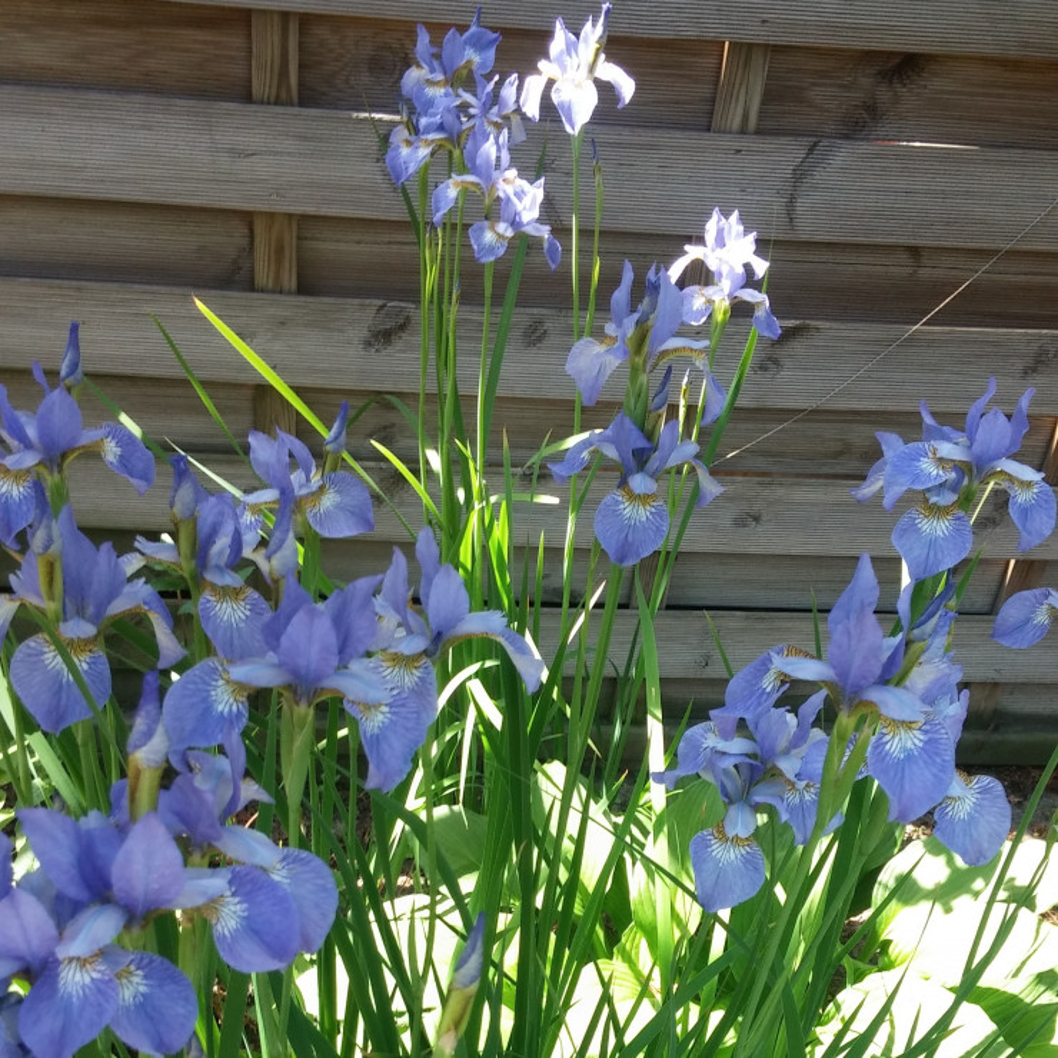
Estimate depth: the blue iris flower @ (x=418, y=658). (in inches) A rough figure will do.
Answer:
In this image, the depth of the blue iris flower @ (x=418, y=658) is roughly 29 in.
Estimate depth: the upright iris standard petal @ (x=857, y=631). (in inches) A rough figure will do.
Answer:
In this image, the depth of the upright iris standard petal @ (x=857, y=631) is roughly 27 in.
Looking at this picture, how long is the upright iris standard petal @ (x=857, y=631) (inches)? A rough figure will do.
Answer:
Along its longest axis, the upright iris standard petal @ (x=857, y=631) measures 2 in.
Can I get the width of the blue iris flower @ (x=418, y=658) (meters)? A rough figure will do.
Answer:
To fit around the blue iris flower @ (x=418, y=658), the fingers should spread 0.08 m.
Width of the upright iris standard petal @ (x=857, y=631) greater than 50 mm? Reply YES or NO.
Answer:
NO
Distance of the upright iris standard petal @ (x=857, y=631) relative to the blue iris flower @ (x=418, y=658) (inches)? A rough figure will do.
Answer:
Measured in 3D, the distance from the blue iris flower @ (x=418, y=658) to the upright iris standard petal @ (x=857, y=631) is 8 in.
